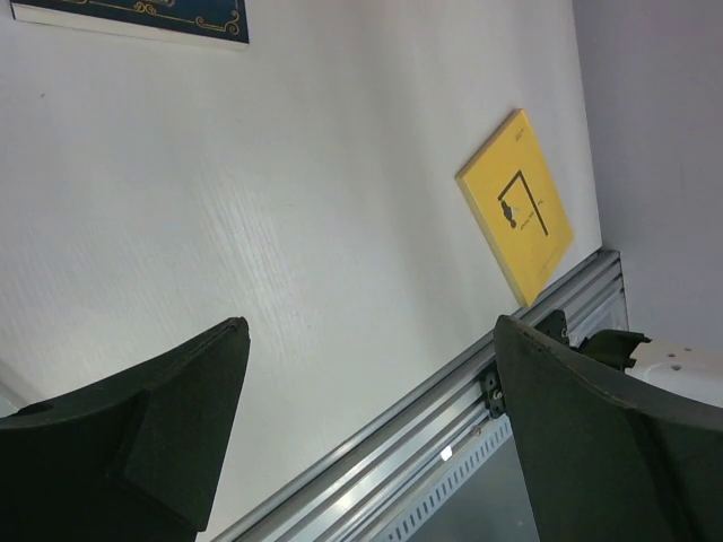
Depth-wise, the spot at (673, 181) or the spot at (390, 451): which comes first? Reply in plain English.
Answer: Looks like the spot at (390, 451).
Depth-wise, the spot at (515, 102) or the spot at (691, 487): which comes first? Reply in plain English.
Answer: Looks like the spot at (691, 487).
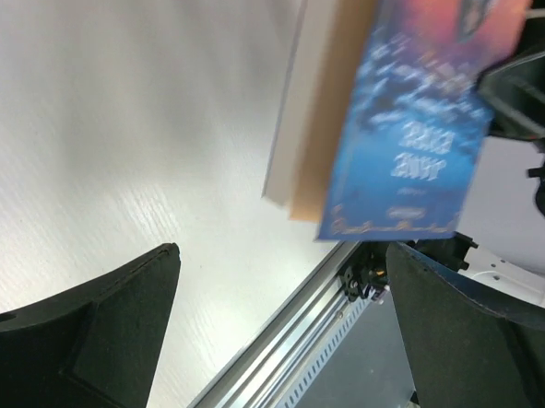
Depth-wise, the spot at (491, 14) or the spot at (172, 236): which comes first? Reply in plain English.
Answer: Looks like the spot at (491, 14).
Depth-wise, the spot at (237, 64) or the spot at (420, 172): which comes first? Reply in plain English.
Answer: Looks like the spot at (420, 172).
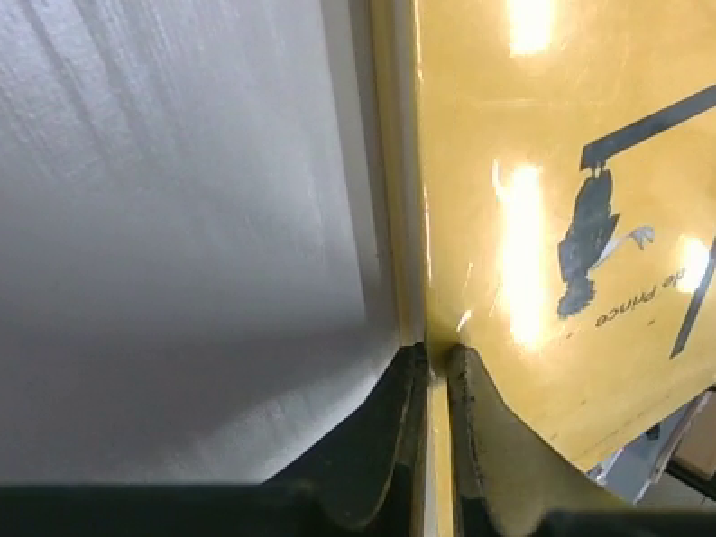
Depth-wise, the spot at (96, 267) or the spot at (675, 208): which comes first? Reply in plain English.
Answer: Looks like the spot at (96, 267).
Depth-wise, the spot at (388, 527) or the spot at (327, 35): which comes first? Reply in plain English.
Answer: Looks like the spot at (388, 527).
